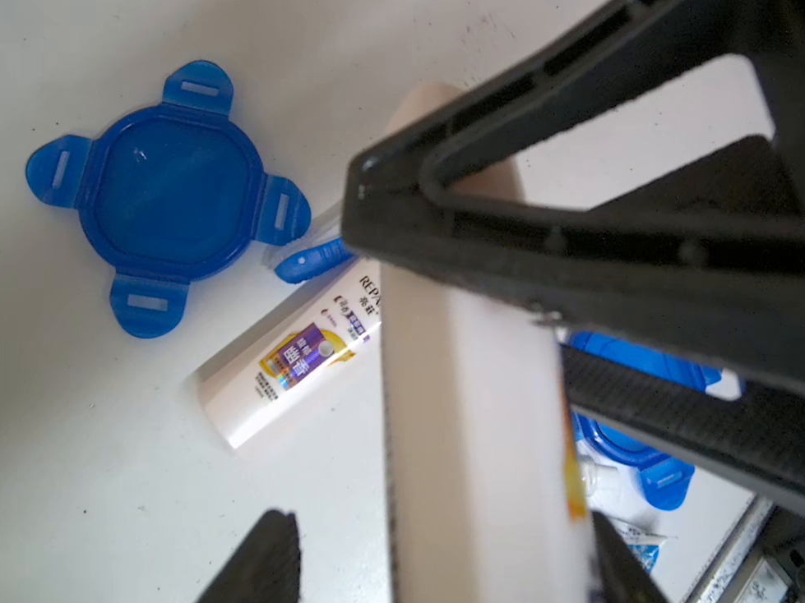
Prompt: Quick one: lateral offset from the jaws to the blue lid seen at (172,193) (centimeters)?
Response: Left: 13 centimeters.

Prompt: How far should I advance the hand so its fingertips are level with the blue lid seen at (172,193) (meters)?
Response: 0.18 meters.

